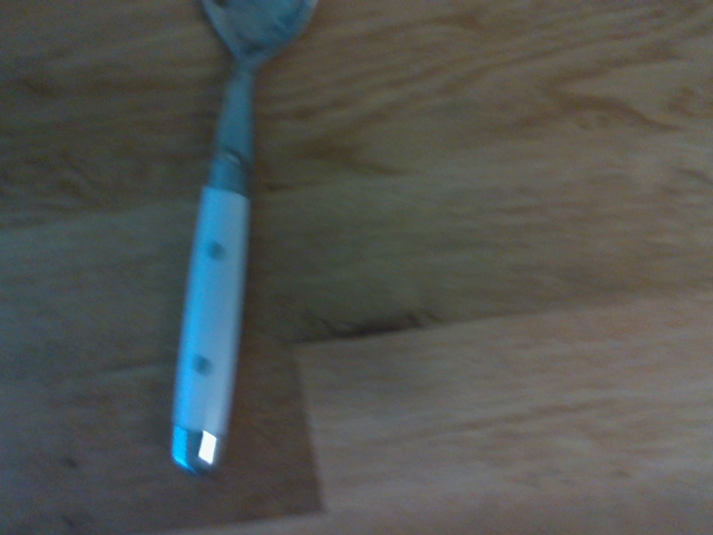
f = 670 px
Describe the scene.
A utensil with a pale riveted handle and a shiny metal end cap lies on a brown wooden surface. Its metal head is cut off by the top edge of the picture. The image is dim and somewhat blurry, and the wood grain and board seams are visible.
Can you tell how far the spoon at pixel x=212, y=324 is from the camera (inches)? Just the number.
9.5
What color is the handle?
The handle is white, with a bluish tint in this light.
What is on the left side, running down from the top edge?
A spoon
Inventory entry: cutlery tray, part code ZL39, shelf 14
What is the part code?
The part code is ZL39.
